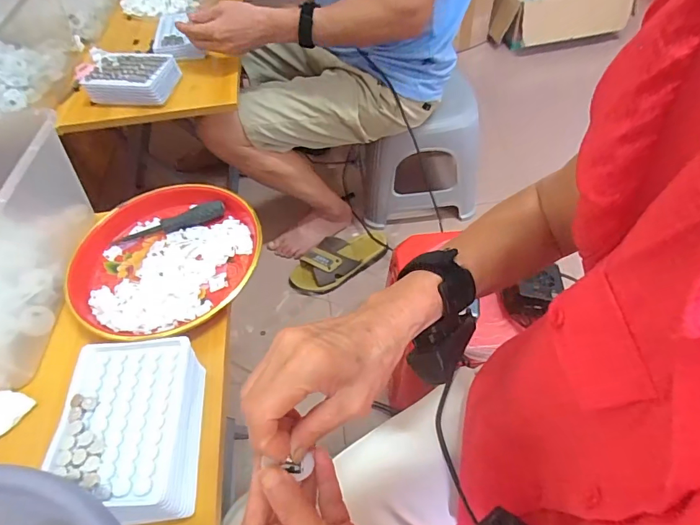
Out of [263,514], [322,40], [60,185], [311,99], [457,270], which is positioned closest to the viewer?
[263,514]

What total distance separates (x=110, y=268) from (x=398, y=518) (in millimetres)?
422

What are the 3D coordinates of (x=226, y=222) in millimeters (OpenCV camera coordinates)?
(-157, -51, 538)

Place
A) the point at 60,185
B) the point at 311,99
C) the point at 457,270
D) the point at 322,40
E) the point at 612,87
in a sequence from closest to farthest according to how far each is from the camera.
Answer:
the point at 612,87
the point at 457,270
the point at 60,185
the point at 322,40
the point at 311,99

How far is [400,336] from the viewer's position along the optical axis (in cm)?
28.4

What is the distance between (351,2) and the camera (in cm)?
68.6

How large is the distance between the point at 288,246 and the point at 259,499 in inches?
35.68

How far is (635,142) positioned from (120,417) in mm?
397

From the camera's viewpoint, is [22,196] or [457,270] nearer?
[457,270]

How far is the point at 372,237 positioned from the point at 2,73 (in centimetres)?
82.8

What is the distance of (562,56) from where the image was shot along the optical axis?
1657 millimetres

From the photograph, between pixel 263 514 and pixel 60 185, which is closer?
pixel 263 514

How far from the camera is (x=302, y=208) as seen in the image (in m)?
1.17

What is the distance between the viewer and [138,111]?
70.2 cm

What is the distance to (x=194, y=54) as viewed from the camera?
0.79m

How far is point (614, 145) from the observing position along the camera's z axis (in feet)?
0.76

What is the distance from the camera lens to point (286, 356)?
24.9 centimetres

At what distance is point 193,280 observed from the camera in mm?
485

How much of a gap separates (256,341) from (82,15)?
747mm

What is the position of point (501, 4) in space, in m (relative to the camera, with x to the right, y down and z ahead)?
(0.588, -1.002, 1.693)

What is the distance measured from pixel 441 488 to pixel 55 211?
0.57 meters

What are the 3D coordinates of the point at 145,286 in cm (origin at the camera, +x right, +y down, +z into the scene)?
(-23.4, 2.7, 48.2)

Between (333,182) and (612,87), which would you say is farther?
(333,182)
